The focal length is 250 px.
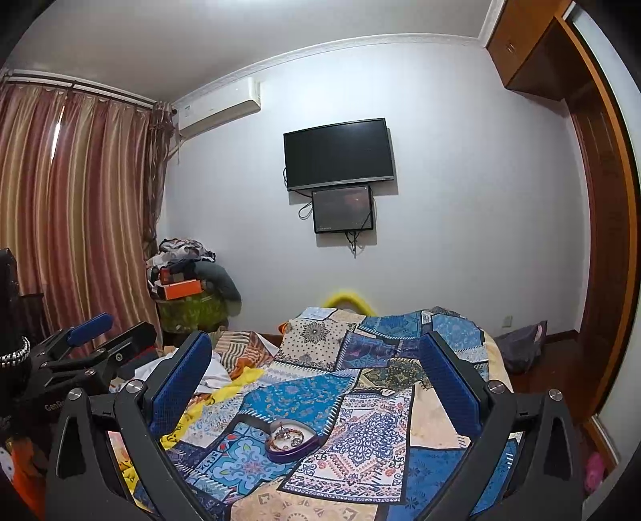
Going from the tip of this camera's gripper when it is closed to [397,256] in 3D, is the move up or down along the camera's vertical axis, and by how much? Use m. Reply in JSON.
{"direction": "up", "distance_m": 0.095}

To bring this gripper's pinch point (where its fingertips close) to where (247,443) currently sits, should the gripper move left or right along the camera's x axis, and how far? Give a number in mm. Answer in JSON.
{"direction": "left", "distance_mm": 127}

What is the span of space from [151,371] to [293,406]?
711mm

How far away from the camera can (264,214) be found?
183.6cm

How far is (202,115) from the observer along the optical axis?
1747mm

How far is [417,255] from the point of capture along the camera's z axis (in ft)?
5.069

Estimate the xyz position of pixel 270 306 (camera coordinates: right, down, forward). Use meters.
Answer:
(-0.334, 0.331, 1.935)

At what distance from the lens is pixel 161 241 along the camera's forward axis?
6.837ft

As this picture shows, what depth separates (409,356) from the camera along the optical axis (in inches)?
27.23

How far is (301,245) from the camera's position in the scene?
178.5 centimetres

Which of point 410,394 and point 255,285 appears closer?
point 410,394

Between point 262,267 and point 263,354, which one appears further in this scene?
point 262,267

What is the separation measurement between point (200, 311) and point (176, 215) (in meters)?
1.056

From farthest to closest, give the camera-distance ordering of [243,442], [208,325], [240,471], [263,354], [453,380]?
[208,325]
[263,354]
[243,442]
[240,471]
[453,380]

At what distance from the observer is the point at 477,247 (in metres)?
1.402

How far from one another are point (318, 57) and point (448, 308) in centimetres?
219.2

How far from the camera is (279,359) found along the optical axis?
0.844m

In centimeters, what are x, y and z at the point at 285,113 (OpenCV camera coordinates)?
(-21.2, -118.4, 166.6)

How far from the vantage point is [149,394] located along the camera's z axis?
0.218 feet

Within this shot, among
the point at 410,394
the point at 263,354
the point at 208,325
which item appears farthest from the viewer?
the point at 208,325

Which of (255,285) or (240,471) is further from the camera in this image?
(255,285)

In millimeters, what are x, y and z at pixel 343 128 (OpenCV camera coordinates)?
(210, -924, 1494)

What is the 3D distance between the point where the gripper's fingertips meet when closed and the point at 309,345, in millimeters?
760

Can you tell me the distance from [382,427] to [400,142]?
1.637 metres

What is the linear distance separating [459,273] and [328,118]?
1.434 meters

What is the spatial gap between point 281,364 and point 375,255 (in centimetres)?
106.0

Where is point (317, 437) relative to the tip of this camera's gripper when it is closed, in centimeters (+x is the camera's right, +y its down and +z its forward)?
(0.8, 28.4, 25.2)
